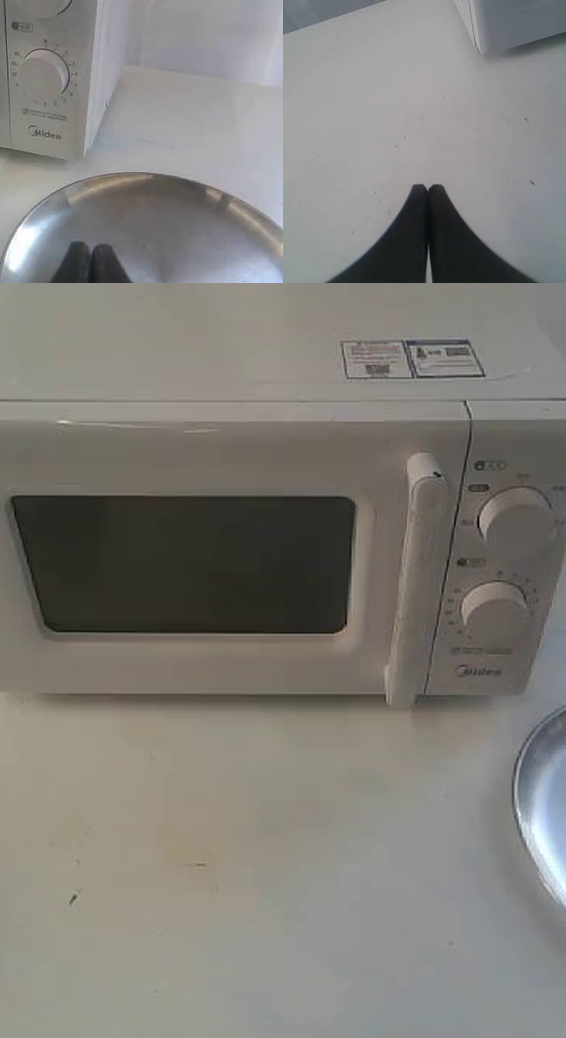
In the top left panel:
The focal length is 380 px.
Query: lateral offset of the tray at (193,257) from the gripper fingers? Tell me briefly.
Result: Looks like 3.6 in to the right.
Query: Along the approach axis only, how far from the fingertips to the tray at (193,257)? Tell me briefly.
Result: That'd be 7.3 in.
